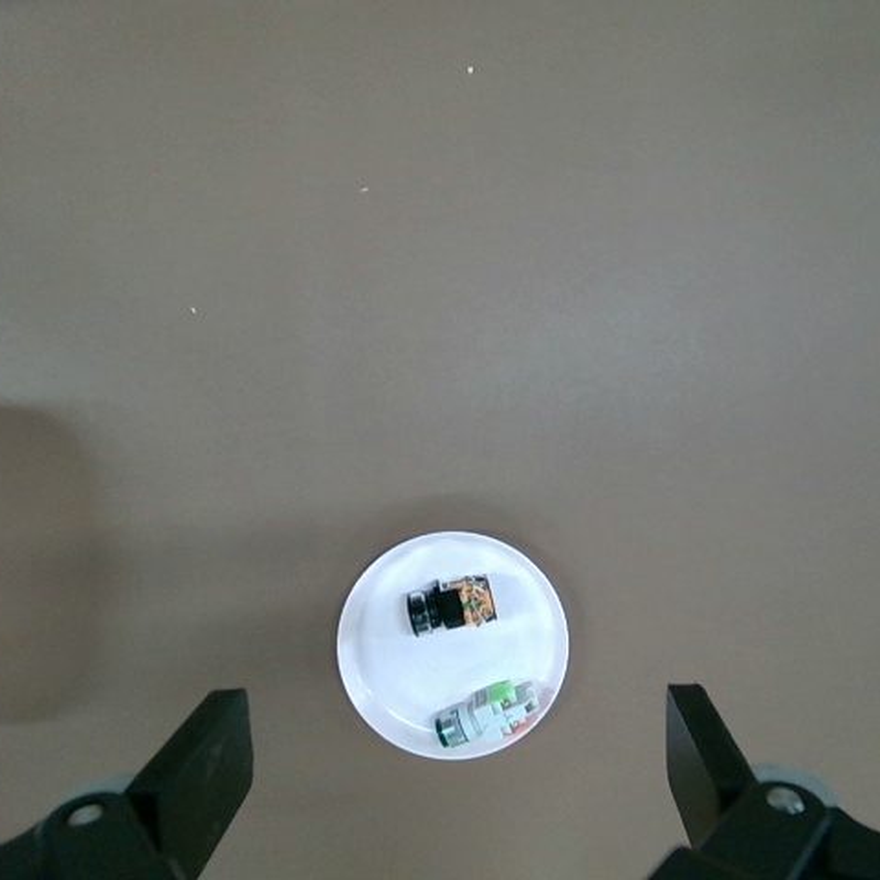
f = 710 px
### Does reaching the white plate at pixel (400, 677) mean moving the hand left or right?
left

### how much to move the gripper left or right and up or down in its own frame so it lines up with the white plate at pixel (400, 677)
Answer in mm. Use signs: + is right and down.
[-70, 179]

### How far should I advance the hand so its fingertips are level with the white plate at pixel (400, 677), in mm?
398

